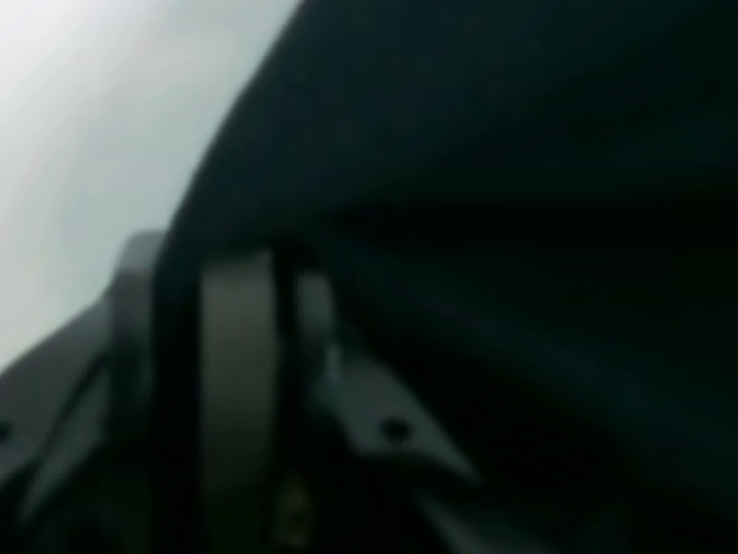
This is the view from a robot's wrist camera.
How far back from the lens is the point at 383,401? Say it as you would aloud.
Four inches
Which of these two is further from the camera: the point at 211,399, the point at 27,297?
The point at 27,297
The point at 33,444 or the point at 623,175: which one is nearer the camera?
The point at 33,444
Say the depth of the point at 33,195. Say it as you would aloud.
Six inches
Along the viewing direction, how far away is the point at 134,20? Say it as you would aloud.
Seven inches
